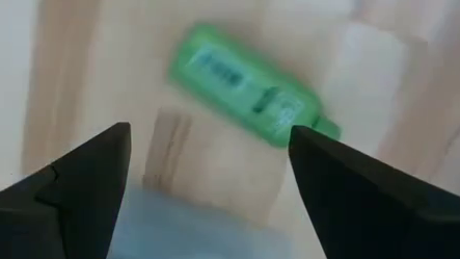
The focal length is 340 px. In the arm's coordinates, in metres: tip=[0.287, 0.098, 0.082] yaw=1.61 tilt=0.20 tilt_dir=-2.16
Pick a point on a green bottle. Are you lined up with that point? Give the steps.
Green bottle: pixel (223, 73)
Where the gripper would land: (222, 86)
Error right in the image ≈ 0.000 m
Error up in the image ≈ 0.006 m
Image right, in the arm's axes = (cos(yaw), sin(yaw)) = (cos(1.61), sin(1.61)) = (-0.039, 0.999)
Image up, in the arm's axes = (-sin(yaw), cos(yaw)) = (-0.999, -0.039)
Move = error right * image right + error up * image up = 0.000 * (-0.039, 0.999) + 0.006 * (-0.999, -0.039) = (-0.006, 0.000) m
New position = tip + move = (0.287, 0.098) + (-0.006, 0.000) = (0.281, 0.098) m
Distance to move = sqrt((-0.006)^2 + 0.000^2) = 0.006 m
Lined up (within 0.02 m)? 0.006 < 0.02, so yes
